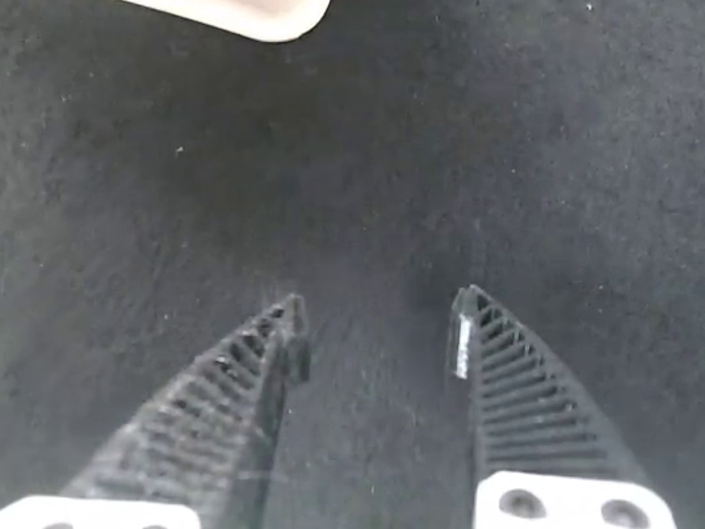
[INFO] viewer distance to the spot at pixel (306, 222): 19 cm
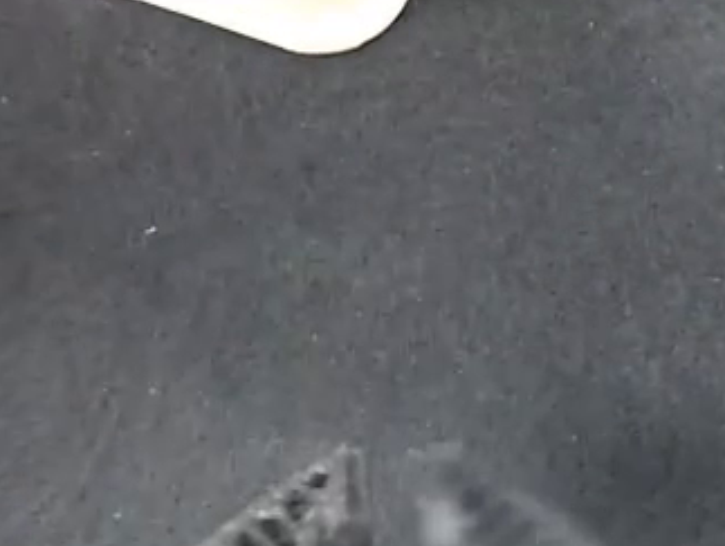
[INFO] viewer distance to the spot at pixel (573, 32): 20 cm
